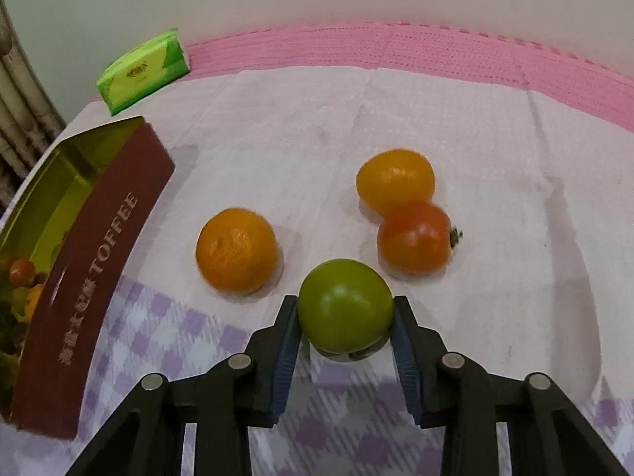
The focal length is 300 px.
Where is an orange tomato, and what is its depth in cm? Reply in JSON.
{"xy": [417, 237], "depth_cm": 12.0}
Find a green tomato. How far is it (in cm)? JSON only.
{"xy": [344, 299], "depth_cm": 10.0}
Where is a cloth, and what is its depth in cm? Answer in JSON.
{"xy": [590, 270], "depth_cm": 12.0}
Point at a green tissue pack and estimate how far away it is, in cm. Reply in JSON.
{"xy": [158, 62], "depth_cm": 29.4}
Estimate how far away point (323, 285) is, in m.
0.104
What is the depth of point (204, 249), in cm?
12.3
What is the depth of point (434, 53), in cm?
26.9
